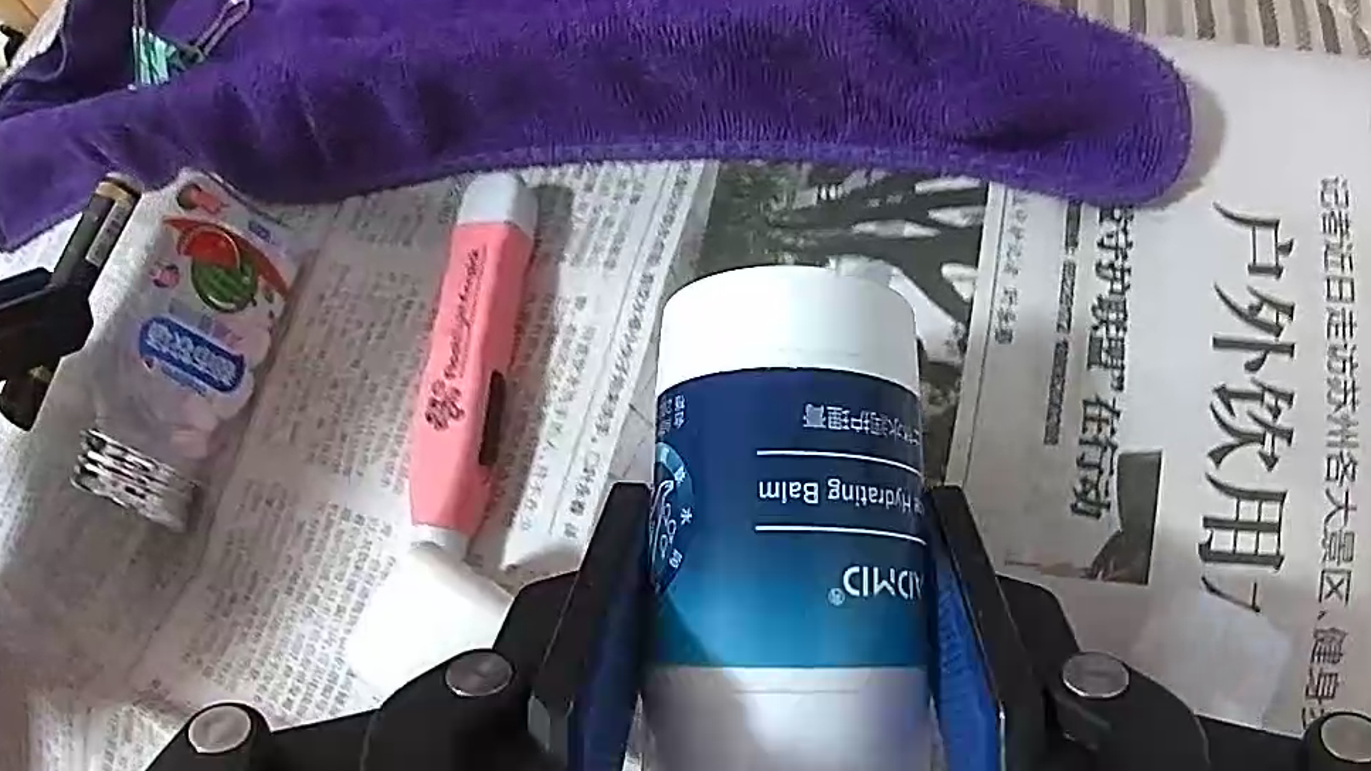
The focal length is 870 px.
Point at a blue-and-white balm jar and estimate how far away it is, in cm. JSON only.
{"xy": [787, 753], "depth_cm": 8.7}
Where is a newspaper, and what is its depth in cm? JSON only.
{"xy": [1261, 414], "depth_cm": 13.1}
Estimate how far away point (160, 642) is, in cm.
14.9
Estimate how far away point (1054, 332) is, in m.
0.148
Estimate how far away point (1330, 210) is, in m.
0.141
